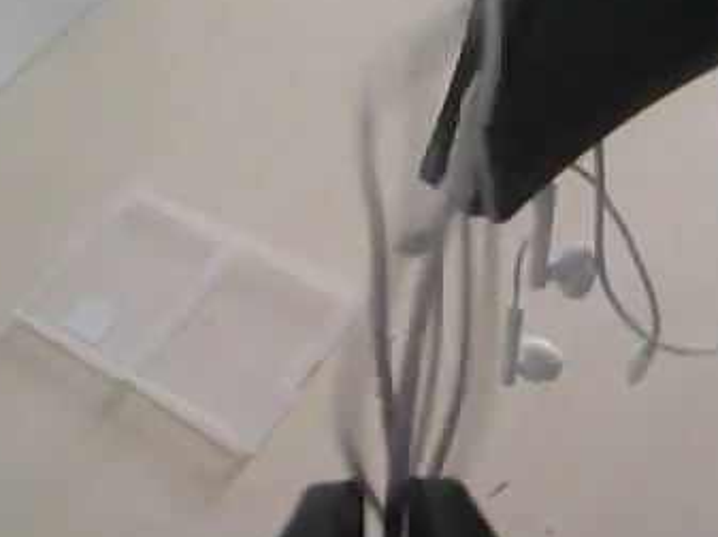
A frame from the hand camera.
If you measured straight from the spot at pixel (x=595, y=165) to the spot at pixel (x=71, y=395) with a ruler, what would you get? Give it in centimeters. 32.8 cm
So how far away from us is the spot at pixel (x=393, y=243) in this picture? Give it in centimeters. 60.7 cm
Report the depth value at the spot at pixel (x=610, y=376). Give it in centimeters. 53.2 cm
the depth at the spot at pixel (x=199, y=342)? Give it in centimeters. 59.8 cm
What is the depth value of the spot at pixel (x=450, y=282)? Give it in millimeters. 587 mm
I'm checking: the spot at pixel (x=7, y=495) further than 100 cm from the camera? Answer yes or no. No
